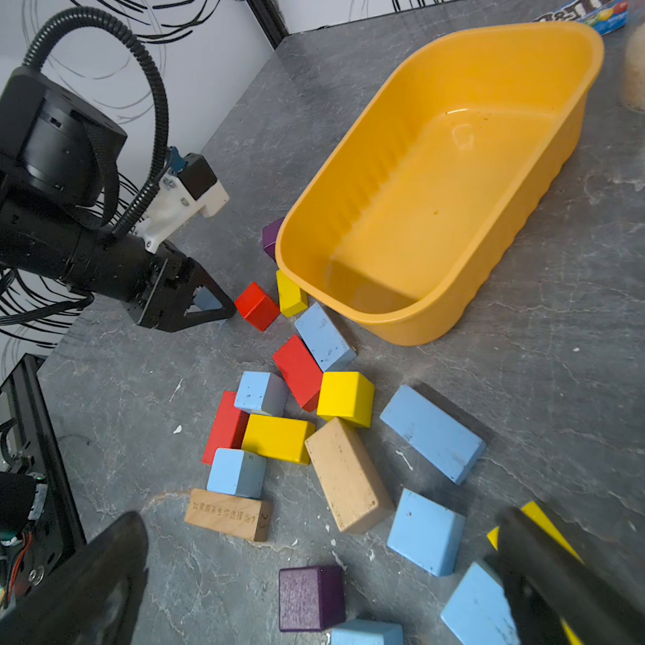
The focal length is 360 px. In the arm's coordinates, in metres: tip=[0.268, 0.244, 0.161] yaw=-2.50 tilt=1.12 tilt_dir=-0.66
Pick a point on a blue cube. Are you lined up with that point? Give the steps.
Blue cube: pixel (425, 525)
Where the gripper would land if lowered straight down: (436, 550)
Error right in the picture ≈ -0.003 m
Error up in the picture ≈ 0.011 m
Picture right, in the arm's axes = (cos(yaw), sin(yaw)) = (cos(-2.50), sin(-2.50)) = (-0.801, -0.598)
Picture up, in the arm's axes = (-sin(yaw), cos(yaw)) = (0.598, -0.801)
Move = error right * picture right + error up * picture up = -0.003 * (-0.801, -0.598) + 0.011 * (0.598, -0.801) = (0.009, -0.007) m
New position = tip + move = (0.268, 0.244) + (0.009, -0.007) = (0.277, 0.237) m
Distance to move = sqrt(0.009^2 + (-0.007)^2) = 0.011 m
Lined up (within 0.02 m)? 0.011 < 0.02, so yes
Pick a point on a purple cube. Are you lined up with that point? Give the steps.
Purple cube: pixel (311, 587)
Where the gripper would land if lowered straight down: (436, 550)
Error right in the picture ≈ -0.074 m
Error up in the picture ≈ -0.016 m
Picture right, in the arm's axes = (cos(yaw), sin(yaw)) = (cos(-2.50), sin(-2.50)) = (-0.801, -0.598)
Picture up, in the arm's axes = (-sin(yaw), cos(yaw)) = (0.598, -0.801)
Move = error right * picture right + error up * picture up = -0.074 * (-0.801, -0.598) + (-0.016) * (0.598, -0.801) = (0.050, 0.057) m
New position = tip + move = (0.268, 0.244) + (0.050, 0.057) = (0.318, 0.301) m
Distance to move = sqrt(0.050^2 + 0.057^2) = 0.076 m
Lined up (within 0.02 m)? 0.076 >= 0.02, so no
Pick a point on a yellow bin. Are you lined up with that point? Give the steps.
Yellow bin: pixel (411, 211)
Where the gripper would land if lowered straight down: (436, 550)
Error right in the picture ≈ 0.016 m (measured parallel to the ground, though from here the point appears left of the landing spot)
Error up in the picture ≈ 0.247 m
Picture right, in the arm's axes = (cos(yaw), sin(yaw)) = (cos(-2.50), sin(-2.50)) = (-0.801, -0.598)
Picture up, in the arm's axes = (-sin(yaw), cos(yaw)) = (0.598, -0.801)
Move = error right * picture right + error up * picture up = 0.016 * (-0.801, -0.598) + 0.247 * (0.598, -0.801) = (0.135, -0.207) m
New position = tip + move = (0.268, 0.244) + (0.135, -0.207) = (0.403, 0.037) m
Distance to move = sqrt(0.135^2 + (-0.207)^2) = 0.247 m
Lined up (within 0.02 m)? 0.247 >= 0.02, so no
